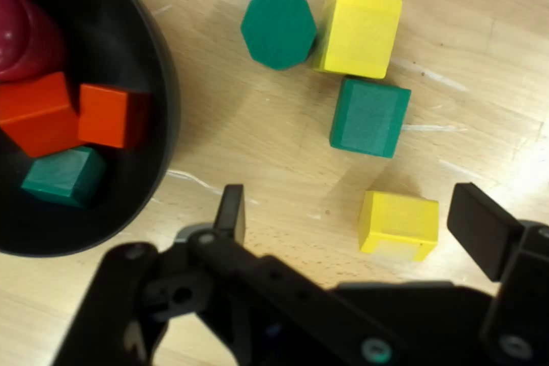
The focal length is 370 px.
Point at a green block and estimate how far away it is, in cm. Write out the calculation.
Location: (65, 175)
Opposite edges: (51, 201), (78, 147)
Size in the image = √((78 - 51)² + (201 - 147)²) = 60 px
Real size ≈ 3.7 cm
Depth = focal length · real size / size in the image = 370 · 3.7 / 60 = 22.8 cm
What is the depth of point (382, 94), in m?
0.207
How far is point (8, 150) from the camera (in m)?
0.246
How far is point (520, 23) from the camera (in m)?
0.216
